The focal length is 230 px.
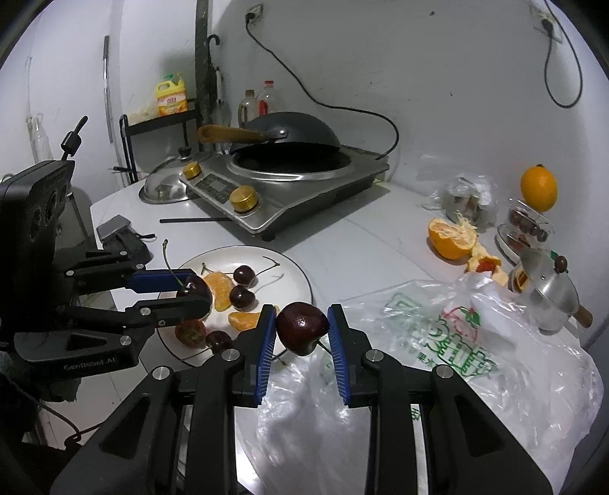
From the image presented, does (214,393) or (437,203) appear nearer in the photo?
(214,393)

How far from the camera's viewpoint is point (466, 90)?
0.361 m

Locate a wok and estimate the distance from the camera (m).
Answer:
(306, 130), 0.493 m

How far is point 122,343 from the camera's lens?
89 mm

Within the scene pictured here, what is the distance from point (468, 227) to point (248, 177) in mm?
411

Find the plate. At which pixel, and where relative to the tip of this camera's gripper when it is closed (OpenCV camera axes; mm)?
(293, 274), offset (-11, -5, 157)

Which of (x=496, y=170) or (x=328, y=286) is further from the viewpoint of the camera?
(x=496, y=170)

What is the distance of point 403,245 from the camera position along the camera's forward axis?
0.392 meters

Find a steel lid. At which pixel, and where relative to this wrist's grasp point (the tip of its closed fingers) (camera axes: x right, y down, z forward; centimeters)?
[164,189], offset (-38.2, -20.4, 42.8)

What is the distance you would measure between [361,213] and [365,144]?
28.8 cm

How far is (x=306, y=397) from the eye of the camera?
0.190 metres

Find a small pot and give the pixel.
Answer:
(548, 301)

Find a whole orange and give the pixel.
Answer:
(539, 189)

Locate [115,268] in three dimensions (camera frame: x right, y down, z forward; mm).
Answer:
(-145, 15, 140)

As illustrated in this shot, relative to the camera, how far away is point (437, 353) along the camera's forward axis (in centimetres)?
22.2

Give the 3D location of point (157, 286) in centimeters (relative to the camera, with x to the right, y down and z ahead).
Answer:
(-11.3, 2.9, 15.9)

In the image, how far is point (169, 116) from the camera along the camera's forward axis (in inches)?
30.49

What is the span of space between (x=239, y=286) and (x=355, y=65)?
662mm

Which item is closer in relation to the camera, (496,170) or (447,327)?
(447,327)

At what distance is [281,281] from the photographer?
29.4 cm

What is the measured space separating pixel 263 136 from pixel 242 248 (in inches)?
10.15

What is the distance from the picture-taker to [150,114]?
30.04 inches

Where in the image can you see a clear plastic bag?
(457, 366)
